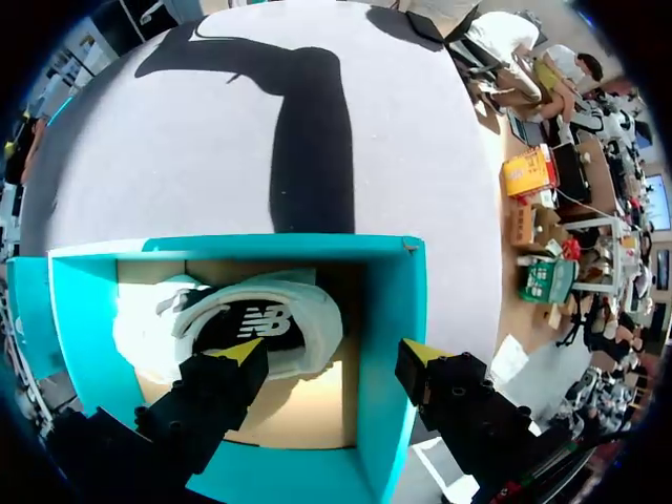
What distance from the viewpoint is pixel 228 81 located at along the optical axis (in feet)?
0.782

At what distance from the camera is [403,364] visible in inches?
3.67

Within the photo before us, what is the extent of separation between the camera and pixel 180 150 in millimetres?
231

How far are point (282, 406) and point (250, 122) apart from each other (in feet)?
1.238

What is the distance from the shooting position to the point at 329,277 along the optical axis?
0.249 m

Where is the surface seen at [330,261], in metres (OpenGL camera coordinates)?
(-0.004, -0.005, -0.244)

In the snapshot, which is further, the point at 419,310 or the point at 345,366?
the point at 345,366

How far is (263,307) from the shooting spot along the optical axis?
19.7cm

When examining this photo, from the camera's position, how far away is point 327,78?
255mm

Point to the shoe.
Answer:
(226, 315)

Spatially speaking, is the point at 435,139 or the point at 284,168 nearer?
the point at 284,168

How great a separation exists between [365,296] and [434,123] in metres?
0.279

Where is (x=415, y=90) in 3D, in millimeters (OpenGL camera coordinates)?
(133, 273, -271)

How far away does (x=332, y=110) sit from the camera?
0.836 feet

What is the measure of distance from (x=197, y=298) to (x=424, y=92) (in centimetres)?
42.4

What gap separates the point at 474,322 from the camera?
0.896 ft

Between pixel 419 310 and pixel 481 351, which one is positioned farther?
pixel 481 351

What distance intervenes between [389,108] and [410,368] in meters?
0.323
